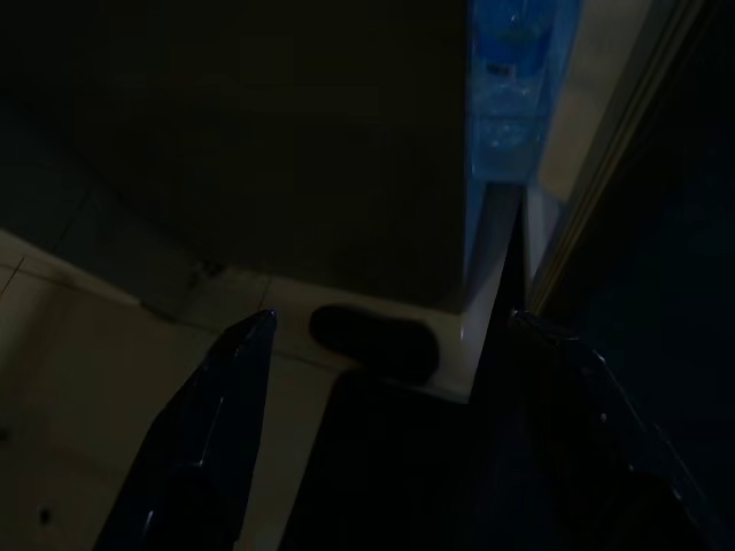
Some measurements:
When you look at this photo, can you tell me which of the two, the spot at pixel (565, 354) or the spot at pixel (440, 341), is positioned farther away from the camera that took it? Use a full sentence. Of the two, the spot at pixel (565, 354) and the spot at pixel (440, 341), the farther is the spot at pixel (440, 341).
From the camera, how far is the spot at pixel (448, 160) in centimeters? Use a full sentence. Seen from the camera, the spot at pixel (448, 160) lies at a depth of 30.1 centimeters.
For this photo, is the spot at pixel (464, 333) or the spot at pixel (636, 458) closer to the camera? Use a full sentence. Between the spot at pixel (464, 333) and the spot at pixel (636, 458), the one that comes first in depth is the spot at pixel (636, 458).
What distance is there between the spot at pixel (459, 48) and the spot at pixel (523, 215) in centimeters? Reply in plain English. Straight-line distance, the spot at pixel (459, 48) to the spot at pixel (523, 215): 41.8 centimeters.
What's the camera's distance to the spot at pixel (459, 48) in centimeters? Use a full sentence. From the lens, the spot at pixel (459, 48) is about 22.1 centimeters away.
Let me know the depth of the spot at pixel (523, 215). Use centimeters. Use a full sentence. The camera sees the spot at pixel (523, 215) at a depth of 60.9 centimeters.
